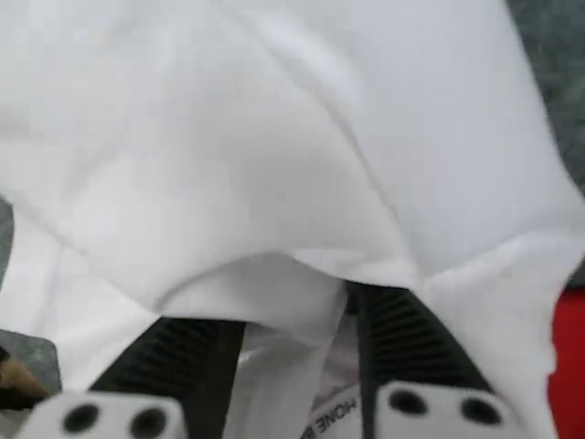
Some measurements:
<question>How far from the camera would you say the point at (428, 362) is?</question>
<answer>about 97 millimetres</answer>
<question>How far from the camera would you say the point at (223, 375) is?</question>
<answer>about 112 millimetres</answer>
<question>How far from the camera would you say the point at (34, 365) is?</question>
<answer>about 179 millimetres</answer>
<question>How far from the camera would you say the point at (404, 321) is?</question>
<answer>about 111 millimetres</answer>
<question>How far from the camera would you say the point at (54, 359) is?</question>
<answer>about 174 millimetres</answer>
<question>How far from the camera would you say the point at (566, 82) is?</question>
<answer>about 88 millimetres</answer>
